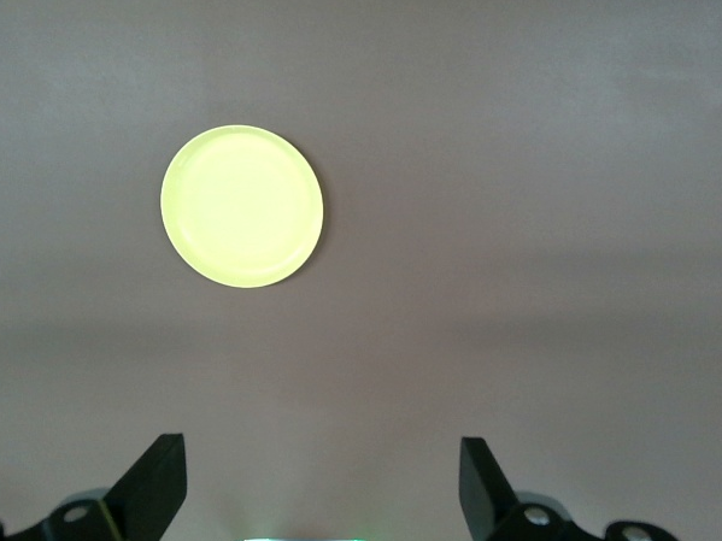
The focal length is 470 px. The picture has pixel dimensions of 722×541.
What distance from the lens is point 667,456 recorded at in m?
0.63

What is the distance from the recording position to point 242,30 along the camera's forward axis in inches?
19.80

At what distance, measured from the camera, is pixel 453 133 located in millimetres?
529

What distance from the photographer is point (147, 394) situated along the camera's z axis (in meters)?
0.61

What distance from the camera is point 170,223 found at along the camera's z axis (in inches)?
21.39

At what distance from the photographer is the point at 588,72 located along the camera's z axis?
1.682 feet

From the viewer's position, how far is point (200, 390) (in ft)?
2.01

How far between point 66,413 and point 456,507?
1.821 ft

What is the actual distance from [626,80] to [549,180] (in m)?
0.13

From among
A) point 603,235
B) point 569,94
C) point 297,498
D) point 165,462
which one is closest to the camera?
point 165,462

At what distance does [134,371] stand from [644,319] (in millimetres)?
659

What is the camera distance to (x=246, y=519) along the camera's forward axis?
0.66 m

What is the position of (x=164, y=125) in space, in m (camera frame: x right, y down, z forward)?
(-0.223, -0.164, 0.527)

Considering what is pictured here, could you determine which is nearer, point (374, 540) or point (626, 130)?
point (626, 130)

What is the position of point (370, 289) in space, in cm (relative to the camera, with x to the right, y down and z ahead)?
(1.2, 2.4, 57.5)

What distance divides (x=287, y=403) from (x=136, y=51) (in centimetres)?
45.4

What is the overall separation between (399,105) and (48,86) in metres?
0.39

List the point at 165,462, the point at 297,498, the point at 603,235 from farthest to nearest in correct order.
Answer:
the point at 297,498
the point at 603,235
the point at 165,462

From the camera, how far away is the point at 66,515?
0.336 ft

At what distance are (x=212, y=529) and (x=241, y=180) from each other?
50.6 cm

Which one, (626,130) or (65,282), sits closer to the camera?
(626,130)

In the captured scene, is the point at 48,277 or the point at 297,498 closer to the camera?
the point at 48,277

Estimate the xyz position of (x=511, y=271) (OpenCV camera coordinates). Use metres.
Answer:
(0.183, 0.002, 0.569)
